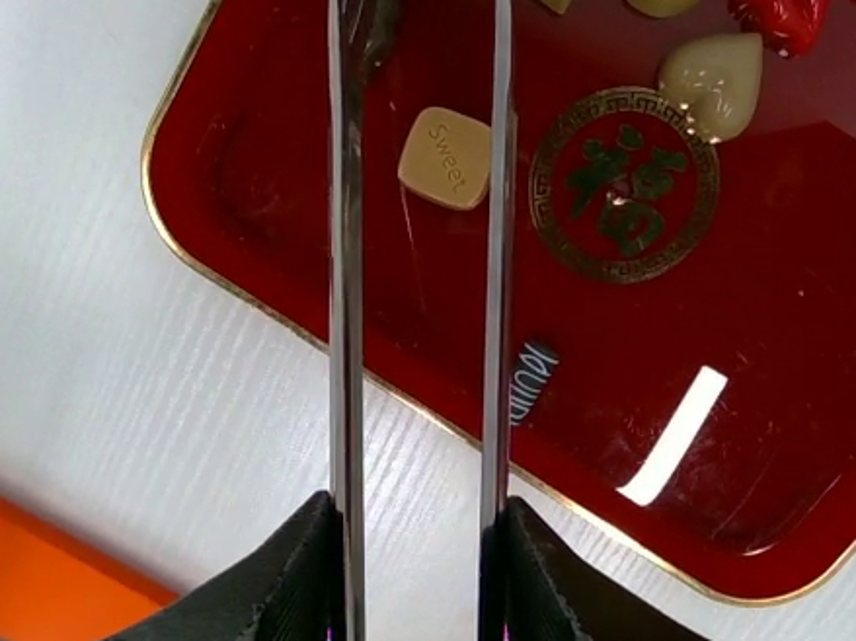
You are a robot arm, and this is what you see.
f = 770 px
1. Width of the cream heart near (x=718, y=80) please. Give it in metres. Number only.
0.027
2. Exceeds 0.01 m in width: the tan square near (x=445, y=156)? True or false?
true
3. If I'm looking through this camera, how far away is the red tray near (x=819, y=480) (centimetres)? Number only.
24.2
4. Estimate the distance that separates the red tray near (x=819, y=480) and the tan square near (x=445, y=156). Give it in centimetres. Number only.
15.5
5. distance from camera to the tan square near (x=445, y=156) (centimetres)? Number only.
21.2
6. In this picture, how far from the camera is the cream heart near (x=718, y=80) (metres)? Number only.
0.205
